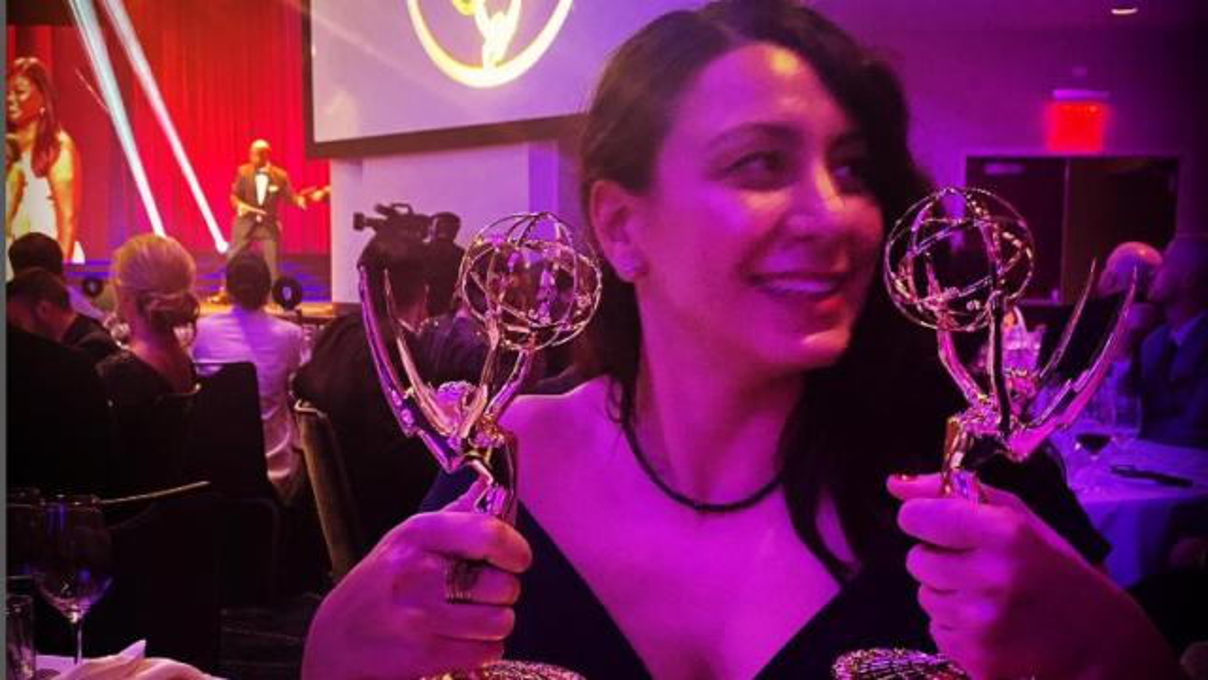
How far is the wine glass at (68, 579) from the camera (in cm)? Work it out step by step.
Opposite edges: (75, 495), (75, 663)
Real size ≈ 18.0 cm
Apparent size = 663 - 495 = 168 px
Focal length ≈ 1140 px
Depth = focal length × real size / apparent size = 1140 × 18.0 / 168 = 122.1 cm
